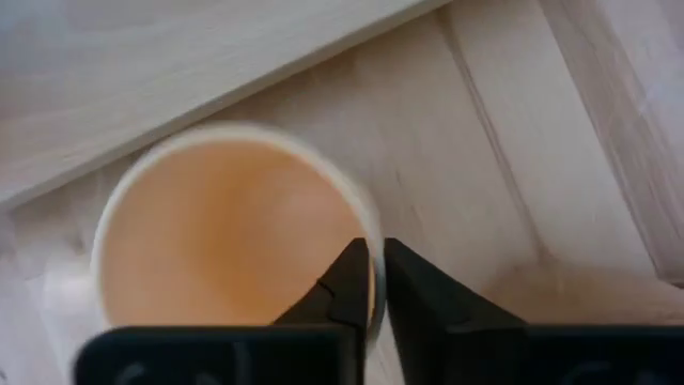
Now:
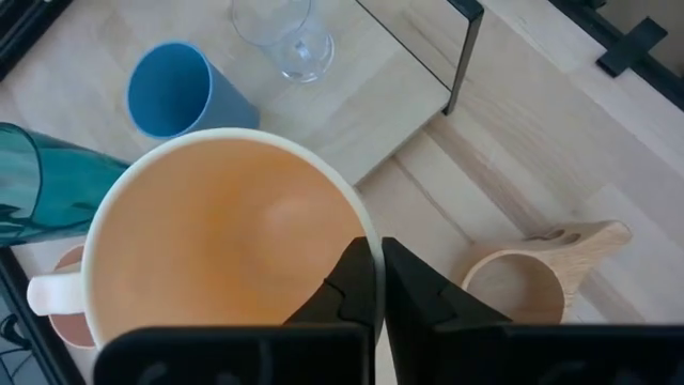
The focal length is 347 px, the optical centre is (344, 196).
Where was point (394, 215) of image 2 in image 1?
[405, 147]
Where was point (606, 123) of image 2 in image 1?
out of view
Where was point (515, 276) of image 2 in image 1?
hidden
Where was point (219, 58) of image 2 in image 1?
out of view
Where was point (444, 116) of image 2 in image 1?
out of view
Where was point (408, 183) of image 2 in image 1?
[457, 90]
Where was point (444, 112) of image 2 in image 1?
out of view
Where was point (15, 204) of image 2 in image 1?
out of view
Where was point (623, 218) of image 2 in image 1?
out of view
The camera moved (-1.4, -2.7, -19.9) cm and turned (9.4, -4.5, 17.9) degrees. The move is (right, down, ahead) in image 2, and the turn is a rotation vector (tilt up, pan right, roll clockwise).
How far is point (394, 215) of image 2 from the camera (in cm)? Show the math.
Same point in image 1: (405, 147)
Lens distortion: small
Corrected for the turn = (405, 147) rotated by (-9.4, 4.5, -17.9) degrees = (423, 182)
Shift in y = 182 - 215 = -33 px
Pixels from centre = 182 - 196 = -14 px
Depth = (focal length * move down - pixels from centre * move ahead) / shift = (347 * (-2.7) - (-14) * (-19.9)) / (-33) = (-936.9 - 278.6) / (-33) = -1215.5 / (-33) = 36.8 cm
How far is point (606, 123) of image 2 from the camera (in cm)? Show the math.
Same point in image 1: out of view, so can't triangulate
Depth by eye ~ 33.6 cm
